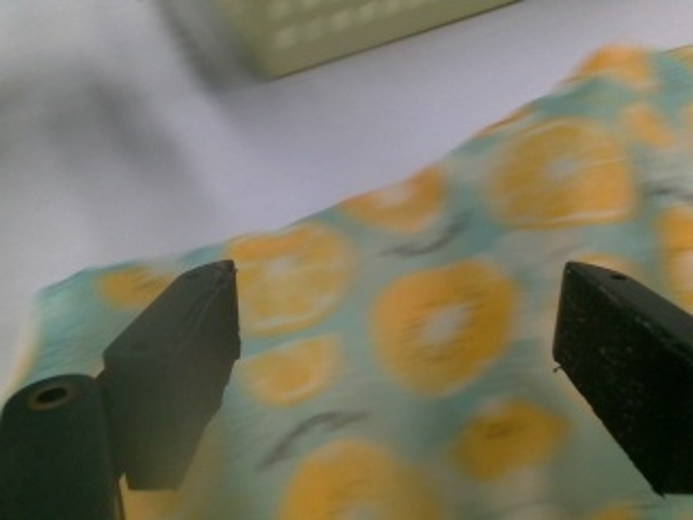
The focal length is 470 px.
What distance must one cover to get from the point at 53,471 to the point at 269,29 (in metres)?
0.219

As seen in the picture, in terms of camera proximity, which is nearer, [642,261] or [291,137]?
[642,261]

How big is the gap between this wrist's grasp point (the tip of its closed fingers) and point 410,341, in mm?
49

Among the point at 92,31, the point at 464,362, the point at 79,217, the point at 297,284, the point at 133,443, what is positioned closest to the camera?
the point at 133,443

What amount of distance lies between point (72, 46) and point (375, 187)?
0.217 meters

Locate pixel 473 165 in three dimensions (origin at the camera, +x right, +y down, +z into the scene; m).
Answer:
(0.052, -0.038, 0.191)

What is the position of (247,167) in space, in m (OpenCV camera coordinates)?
(-0.044, -0.041, 0.212)

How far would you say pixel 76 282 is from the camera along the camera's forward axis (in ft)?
0.584

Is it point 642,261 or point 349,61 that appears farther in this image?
point 349,61

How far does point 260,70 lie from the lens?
0.819 feet

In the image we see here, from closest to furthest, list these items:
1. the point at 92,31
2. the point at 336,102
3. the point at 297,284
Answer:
the point at 297,284
the point at 336,102
the point at 92,31

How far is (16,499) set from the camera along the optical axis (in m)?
0.048

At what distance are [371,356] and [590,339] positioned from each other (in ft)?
0.262

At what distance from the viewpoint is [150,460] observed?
0.066 m

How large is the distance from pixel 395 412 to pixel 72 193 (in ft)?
0.557

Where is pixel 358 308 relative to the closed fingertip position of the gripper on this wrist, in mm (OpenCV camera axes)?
(-6, 11, 54)

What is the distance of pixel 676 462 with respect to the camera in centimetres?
6.7

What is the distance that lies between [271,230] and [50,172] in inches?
4.54

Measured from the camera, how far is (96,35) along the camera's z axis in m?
0.287

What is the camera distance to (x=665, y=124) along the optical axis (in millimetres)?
200

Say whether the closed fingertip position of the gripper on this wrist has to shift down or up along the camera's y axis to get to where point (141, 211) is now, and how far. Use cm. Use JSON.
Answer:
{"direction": "up", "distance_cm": 2.7}

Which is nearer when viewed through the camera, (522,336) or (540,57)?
(522,336)

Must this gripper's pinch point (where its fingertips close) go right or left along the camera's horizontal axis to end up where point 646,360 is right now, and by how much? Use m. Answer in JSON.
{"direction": "right", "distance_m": 0.036}

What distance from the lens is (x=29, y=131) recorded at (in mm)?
238

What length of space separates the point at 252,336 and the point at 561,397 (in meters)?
0.099

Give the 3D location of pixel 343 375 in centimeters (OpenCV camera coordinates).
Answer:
(-0.1, 3.7, 15.2)

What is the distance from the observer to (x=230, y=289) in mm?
92
